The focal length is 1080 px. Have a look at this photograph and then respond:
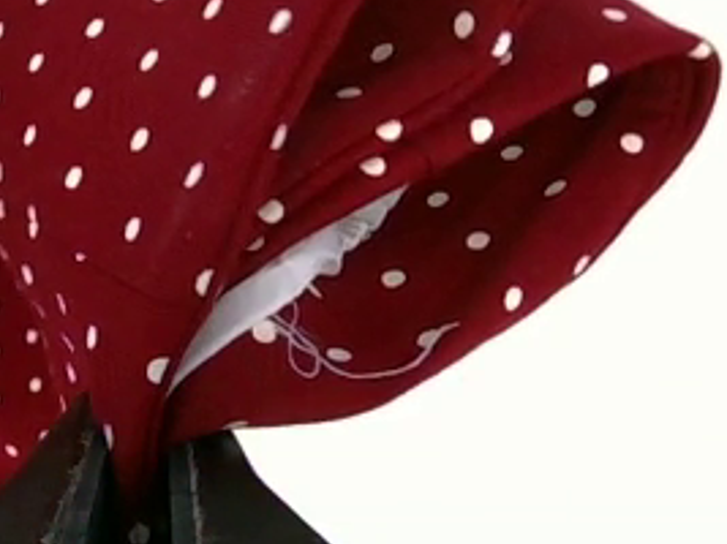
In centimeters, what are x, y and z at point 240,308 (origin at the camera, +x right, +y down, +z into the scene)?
(-1.5, 0.5, 13.2)

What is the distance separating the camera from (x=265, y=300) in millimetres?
135

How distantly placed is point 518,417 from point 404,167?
21.3cm

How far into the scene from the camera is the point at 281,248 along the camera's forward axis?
12.9cm

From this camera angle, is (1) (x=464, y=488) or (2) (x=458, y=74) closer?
(2) (x=458, y=74)

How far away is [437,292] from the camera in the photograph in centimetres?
15.1

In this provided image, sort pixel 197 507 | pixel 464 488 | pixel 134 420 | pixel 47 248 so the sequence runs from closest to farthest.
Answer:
pixel 197 507, pixel 134 420, pixel 47 248, pixel 464 488

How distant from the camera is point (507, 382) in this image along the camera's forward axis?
32.8 centimetres

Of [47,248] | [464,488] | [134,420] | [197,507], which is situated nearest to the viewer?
[197,507]

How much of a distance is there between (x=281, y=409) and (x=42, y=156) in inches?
1.95

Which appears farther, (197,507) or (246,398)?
(246,398)

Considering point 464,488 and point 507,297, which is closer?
point 507,297

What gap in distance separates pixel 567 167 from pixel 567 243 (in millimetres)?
10

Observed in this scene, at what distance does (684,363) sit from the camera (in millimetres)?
333

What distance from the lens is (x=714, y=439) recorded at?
1.120 feet

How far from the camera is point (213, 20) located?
0.131 meters

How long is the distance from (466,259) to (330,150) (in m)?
0.032

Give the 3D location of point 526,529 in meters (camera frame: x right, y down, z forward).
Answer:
(0.049, 0.079, 0.342)

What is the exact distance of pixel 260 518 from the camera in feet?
0.312

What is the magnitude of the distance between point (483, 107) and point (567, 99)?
0.021m

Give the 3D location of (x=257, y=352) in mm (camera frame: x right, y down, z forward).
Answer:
(-13, 10, 134)

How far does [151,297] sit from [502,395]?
0.720 ft

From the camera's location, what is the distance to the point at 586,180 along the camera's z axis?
15.0 cm
